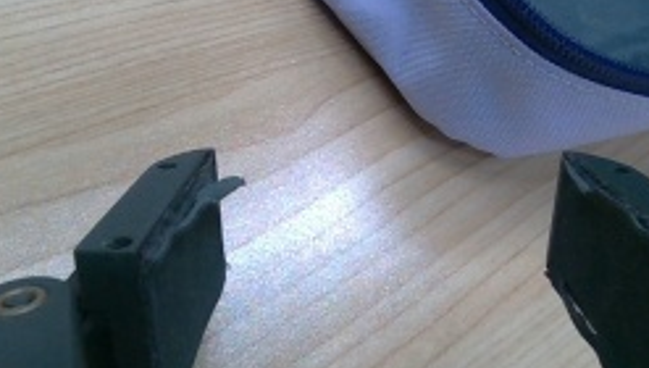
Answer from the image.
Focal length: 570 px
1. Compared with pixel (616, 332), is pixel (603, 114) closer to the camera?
no
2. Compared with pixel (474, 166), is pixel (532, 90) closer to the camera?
yes
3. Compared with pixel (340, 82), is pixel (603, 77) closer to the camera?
yes
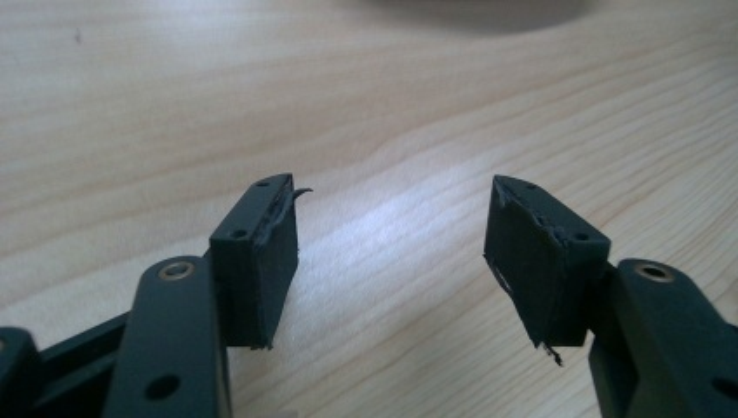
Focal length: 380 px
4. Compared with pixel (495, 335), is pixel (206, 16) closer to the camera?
no
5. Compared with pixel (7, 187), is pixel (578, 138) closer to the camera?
no
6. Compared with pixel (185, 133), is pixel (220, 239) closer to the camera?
yes
